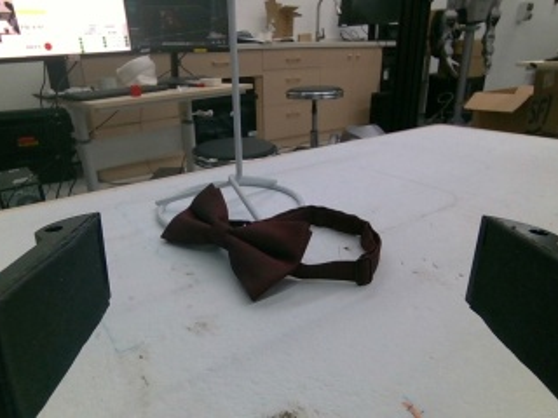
Measured from the camera, the spot at pixel column 60, row 93 is 149.0 cm away.
Measured in 3D, the distance from the spot at pixel column 386, row 230 to the spot at pixel column 110, row 377 is 22.5 cm.
In this image, the depth of the spot at pixel column 110, row 377 is roughly 16.3 cm.
From where the picture was taken, the spot at pixel column 224, row 244 is about 25.5 cm away.
The distance of the spot at pixel column 60, row 93 from the spot at pixel column 539, row 87 is about 250.3 cm.
Along the camera's viewing axis, the spot at pixel column 227, row 291 is 22.9 cm out.
In the depth comparison of the spot at pixel column 307, row 77 and the spot at pixel column 539, row 87, the closer one is the spot at pixel column 539, row 87.
The camera sees the spot at pixel column 386, row 230 at a depth of 31.0 cm.
